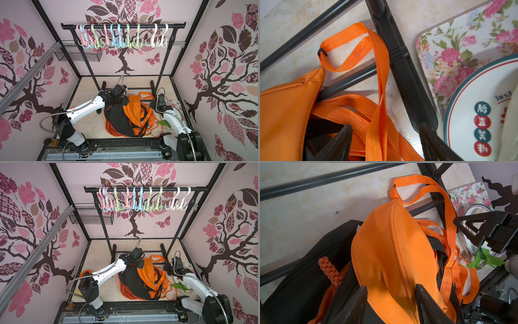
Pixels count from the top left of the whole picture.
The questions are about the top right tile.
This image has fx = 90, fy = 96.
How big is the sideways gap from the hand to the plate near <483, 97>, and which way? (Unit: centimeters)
The lateral offset of the plate near <483, 97> from the gripper fingertips is 13.3 cm to the right.
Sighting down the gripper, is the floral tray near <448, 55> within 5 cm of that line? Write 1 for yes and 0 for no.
0
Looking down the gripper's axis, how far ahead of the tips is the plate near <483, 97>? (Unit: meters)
Along the gripper's pointing direction, the plate near <483, 97> lies ahead of the fingertips by 0.041 m.
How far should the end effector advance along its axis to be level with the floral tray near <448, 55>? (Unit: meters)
The axial distance from the jaws to the floral tray near <448, 55> is 0.091 m.
